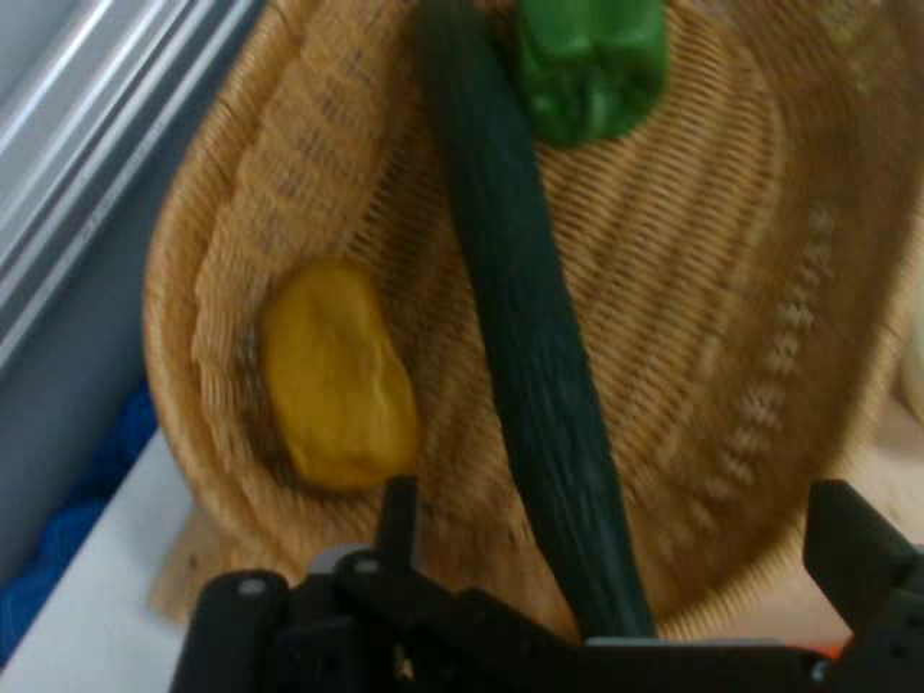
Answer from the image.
1. Imagine someone sliding the basket at (739, 237) over to the yellow rounded vegetable. Right or left, in the image?
left
2. Using the wrist camera's axes, express the position of the green pepper at (592, 71) relative to the basket at (739, 237) as left/right, up/down and forward/back distances.
left 6.5 cm, then up 6.6 cm, then back 1.5 cm
3. Is the yellow rounded vegetable slimmer than 2.5 cm? Answer yes or no.
no
